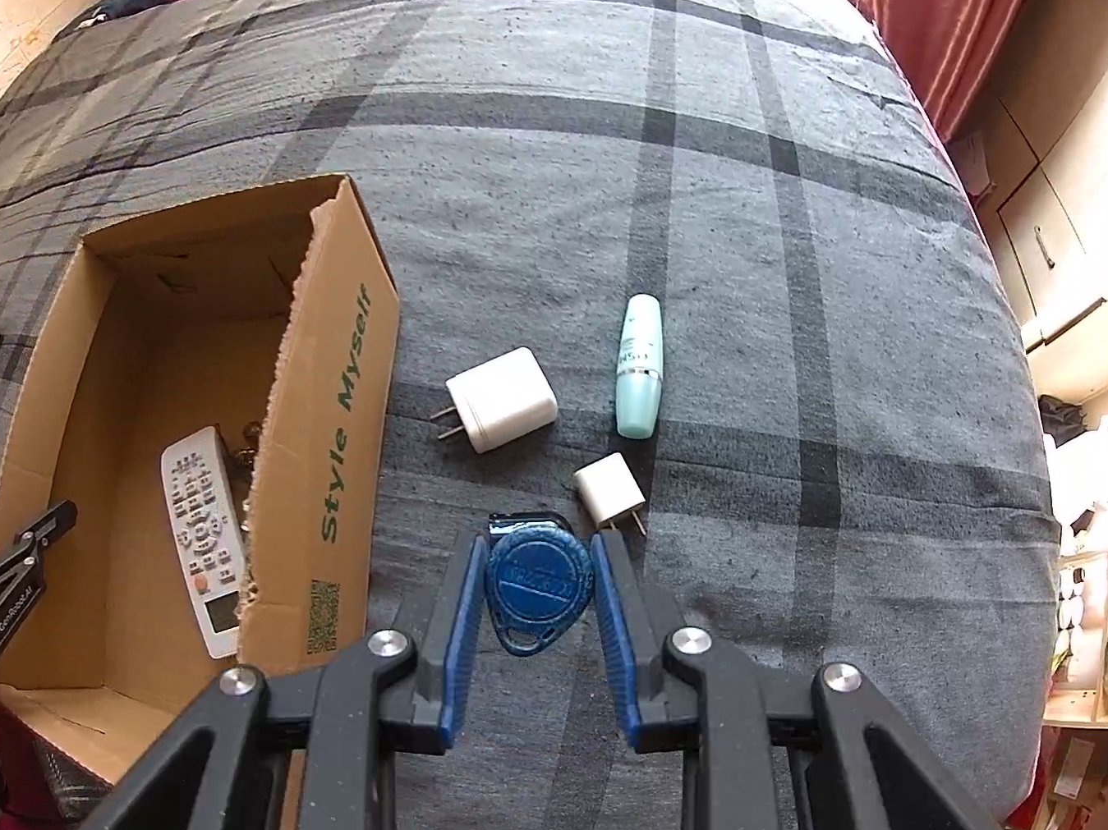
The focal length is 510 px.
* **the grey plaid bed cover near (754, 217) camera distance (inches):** 13.5
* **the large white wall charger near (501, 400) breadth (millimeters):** 52
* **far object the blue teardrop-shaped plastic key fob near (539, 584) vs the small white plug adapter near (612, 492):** small white plug adapter
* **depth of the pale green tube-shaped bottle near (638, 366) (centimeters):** 27.7
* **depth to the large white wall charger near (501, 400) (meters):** 0.269
